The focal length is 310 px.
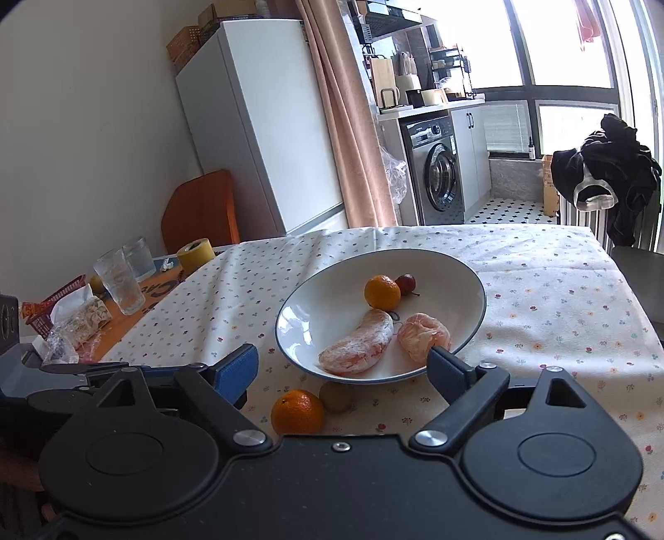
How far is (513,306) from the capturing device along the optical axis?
286 mm

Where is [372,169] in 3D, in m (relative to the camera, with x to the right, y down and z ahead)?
(0.139, -0.460, 1.300)

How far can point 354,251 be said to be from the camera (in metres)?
0.497

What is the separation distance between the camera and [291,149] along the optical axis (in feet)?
3.545

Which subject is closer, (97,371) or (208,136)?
(97,371)

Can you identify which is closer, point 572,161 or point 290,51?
point 572,161

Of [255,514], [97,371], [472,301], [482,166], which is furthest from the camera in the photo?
[482,166]

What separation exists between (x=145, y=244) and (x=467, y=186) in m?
2.132

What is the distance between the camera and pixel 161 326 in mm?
429

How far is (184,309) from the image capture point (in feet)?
1.508

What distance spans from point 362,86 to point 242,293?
43.35 inches

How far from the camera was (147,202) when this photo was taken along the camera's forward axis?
118.5 centimetres

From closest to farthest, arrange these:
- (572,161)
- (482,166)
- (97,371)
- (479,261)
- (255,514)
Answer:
(255,514) < (97,371) < (479,261) < (572,161) < (482,166)

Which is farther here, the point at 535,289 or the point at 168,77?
the point at 168,77

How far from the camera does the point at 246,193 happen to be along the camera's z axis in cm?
115.7

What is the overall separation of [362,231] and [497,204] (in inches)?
88.88

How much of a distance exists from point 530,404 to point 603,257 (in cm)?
38.8

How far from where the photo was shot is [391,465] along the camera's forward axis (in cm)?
4.9

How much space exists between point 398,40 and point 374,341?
2966mm

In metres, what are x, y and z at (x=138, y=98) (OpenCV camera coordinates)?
(-0.927, -0.803, 1.017)

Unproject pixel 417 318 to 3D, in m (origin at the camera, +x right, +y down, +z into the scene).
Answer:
(0.069, 0.040, 0.274)

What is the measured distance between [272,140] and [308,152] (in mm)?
173

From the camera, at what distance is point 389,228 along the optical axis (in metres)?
0.538
